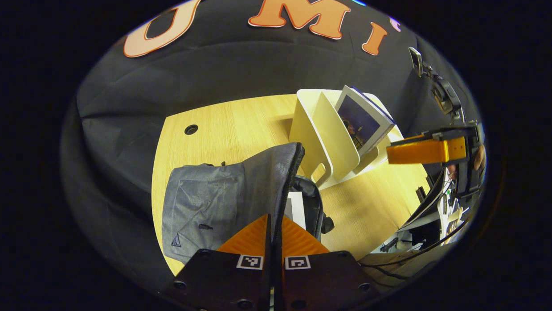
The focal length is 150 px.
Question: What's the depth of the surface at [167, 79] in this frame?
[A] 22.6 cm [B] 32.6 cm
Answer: B

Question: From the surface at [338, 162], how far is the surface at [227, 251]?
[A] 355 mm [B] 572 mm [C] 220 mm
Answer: A

